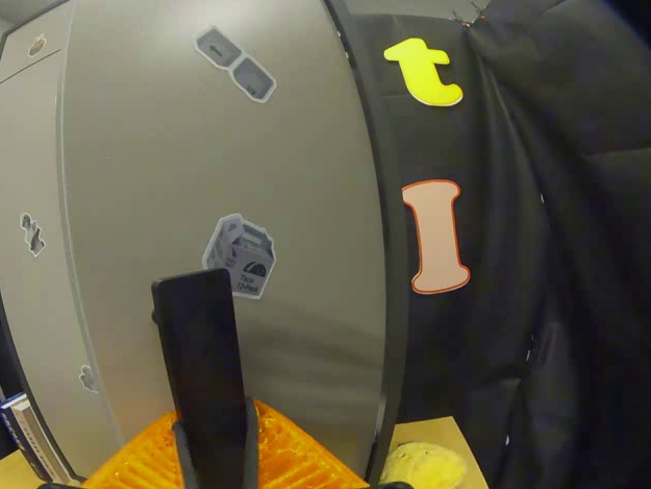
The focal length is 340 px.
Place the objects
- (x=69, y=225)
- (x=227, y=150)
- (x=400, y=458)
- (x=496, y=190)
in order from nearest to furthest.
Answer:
(x=69, y=225)
(x=227, y=150)
(x=400, y=458)
(x=496, y=190)

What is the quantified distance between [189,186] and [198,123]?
3.3 centimetres

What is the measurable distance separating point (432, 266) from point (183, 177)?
487 millimetres

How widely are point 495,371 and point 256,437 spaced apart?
59.0 cm

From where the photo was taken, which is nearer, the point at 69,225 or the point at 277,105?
the point at 69,225

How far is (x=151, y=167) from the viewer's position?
0.114 metres

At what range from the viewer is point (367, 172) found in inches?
7.02

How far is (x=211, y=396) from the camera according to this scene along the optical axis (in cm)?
10.5

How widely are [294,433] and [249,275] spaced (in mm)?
76

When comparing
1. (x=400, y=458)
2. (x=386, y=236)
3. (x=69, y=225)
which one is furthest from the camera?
(x=400, y=458)

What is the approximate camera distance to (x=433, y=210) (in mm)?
540

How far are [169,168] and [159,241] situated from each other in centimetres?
3.4

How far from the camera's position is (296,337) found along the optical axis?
15.3 cm

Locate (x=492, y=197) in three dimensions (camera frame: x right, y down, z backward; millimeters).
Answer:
(300, -94, -534)

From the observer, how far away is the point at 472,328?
0.546m

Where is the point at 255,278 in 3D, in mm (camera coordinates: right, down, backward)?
(-30, 17, -142)

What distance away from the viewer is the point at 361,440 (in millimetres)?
180

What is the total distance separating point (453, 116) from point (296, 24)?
466 millimetres

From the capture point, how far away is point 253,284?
14.2 centimetres

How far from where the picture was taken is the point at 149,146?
11.3 cm

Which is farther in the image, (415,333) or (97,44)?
(415,333)

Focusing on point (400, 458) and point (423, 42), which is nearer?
point (400, 458)

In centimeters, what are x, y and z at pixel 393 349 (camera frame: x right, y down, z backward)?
(4.3, 6.8, -18.7)
